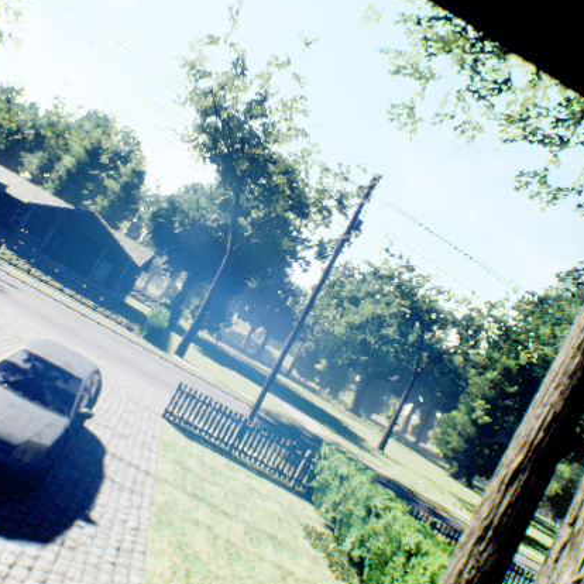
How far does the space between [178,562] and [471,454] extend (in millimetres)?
71093

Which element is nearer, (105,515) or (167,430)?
(105,515)

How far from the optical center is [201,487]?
11096 millimetres

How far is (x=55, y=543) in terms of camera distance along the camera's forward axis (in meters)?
6.06

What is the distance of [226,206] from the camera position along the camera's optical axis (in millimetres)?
59877

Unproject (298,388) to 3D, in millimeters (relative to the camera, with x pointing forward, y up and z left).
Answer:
(78210, -15910, -390)

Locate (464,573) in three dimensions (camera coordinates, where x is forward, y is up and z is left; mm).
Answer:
(6581, -3629, -2169)

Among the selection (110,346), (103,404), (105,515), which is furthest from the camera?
(110,346)

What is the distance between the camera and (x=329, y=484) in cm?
1470

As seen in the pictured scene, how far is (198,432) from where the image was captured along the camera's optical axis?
15.3 meters

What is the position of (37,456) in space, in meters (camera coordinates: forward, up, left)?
(6.31, -2.37, 3.72)

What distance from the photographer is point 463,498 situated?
161ft

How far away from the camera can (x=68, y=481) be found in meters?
7.70

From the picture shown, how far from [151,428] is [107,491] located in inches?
197

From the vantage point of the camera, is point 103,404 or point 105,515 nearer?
point 105,515

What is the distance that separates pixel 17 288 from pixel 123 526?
19.0 m

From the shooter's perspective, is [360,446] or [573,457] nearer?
[360,446]

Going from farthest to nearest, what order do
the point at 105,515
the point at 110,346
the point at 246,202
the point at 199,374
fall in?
the point at 246,202 → the point at 199,374 → the point at 110,346 → the point at 105,515

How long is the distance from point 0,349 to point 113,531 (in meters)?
7.51

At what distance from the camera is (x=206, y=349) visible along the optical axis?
5197cm

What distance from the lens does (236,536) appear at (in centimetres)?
970

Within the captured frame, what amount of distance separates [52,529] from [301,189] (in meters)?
36.8

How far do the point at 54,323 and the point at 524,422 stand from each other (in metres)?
18.1
